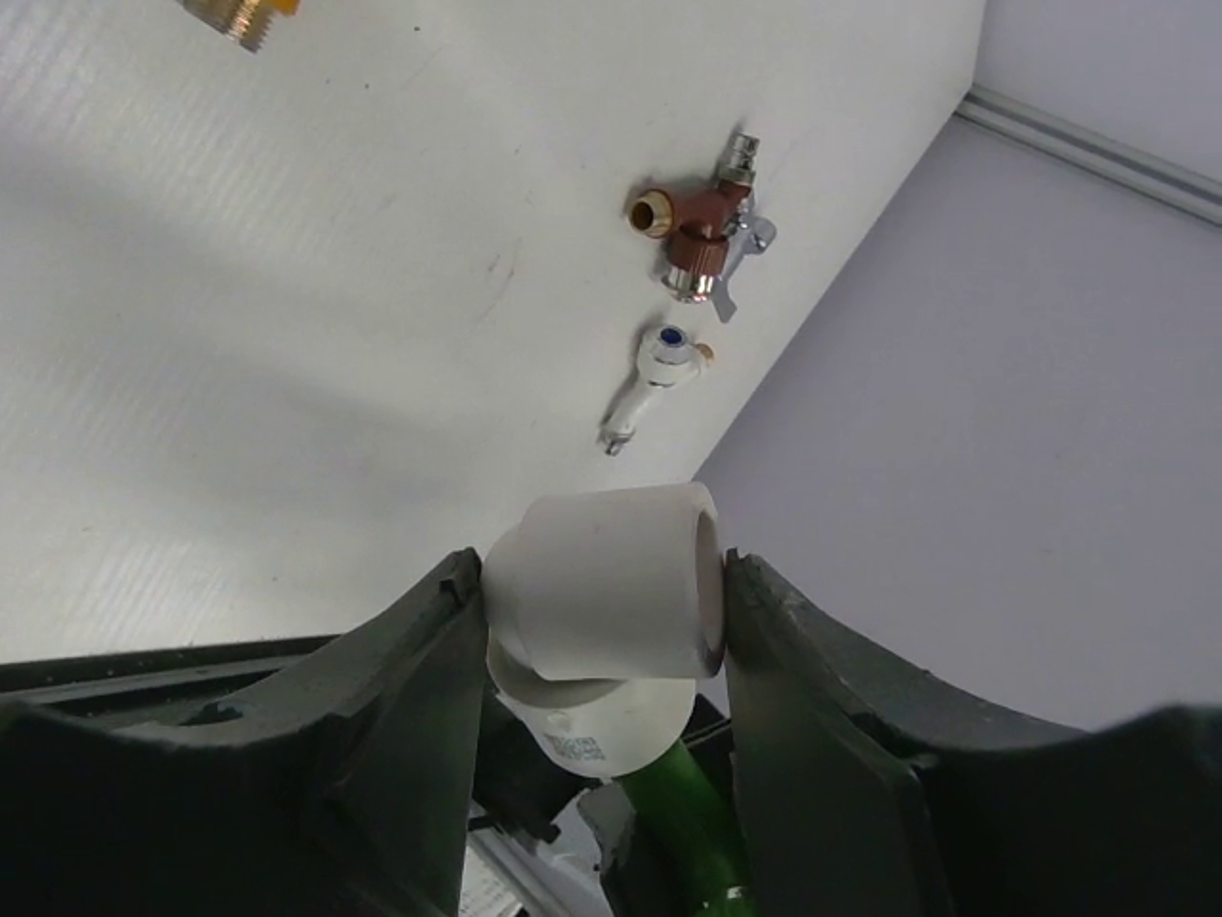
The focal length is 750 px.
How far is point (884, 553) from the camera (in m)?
0.808
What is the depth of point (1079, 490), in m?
0.749
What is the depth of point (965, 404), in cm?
79.6
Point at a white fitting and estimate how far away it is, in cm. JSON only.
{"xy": [604, 583], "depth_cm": 12.3}
